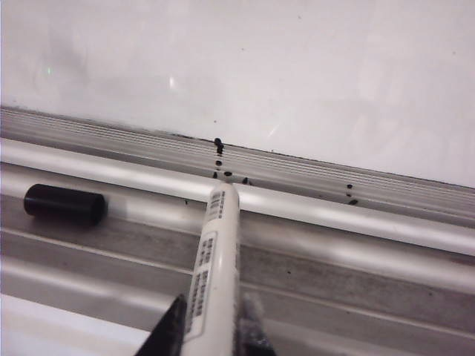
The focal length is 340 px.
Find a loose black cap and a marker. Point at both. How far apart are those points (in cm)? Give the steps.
Loose black cap: at (64, 204), depth ≈ 15.5 cm
Marker: at (212, 275), depth ≈ 10.4 cm
Difference in the image plane ≈ 7.4 cm
Depth difference = 15.5 - 10.4 = 5.1 cm
Total distance = √(difference in the image plane² + depth difference²) = √(7.4² + 5.1²) = 9.0 cm
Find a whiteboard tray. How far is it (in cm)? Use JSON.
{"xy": [370, 229], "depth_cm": 16.1}
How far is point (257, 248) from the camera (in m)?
0.16
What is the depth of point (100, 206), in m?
0.16
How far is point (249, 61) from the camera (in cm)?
14.2
